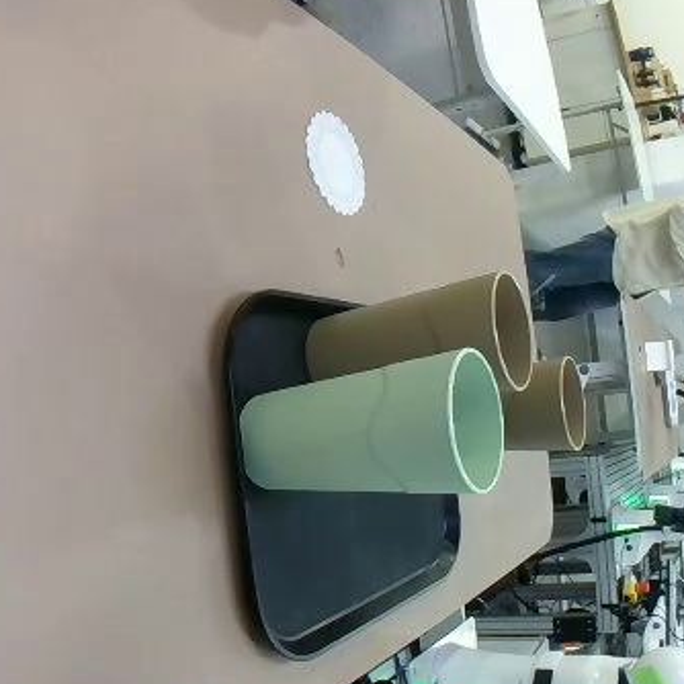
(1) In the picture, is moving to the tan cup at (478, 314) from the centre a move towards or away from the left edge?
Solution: Away from
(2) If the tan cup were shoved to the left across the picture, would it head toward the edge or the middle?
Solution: The middle
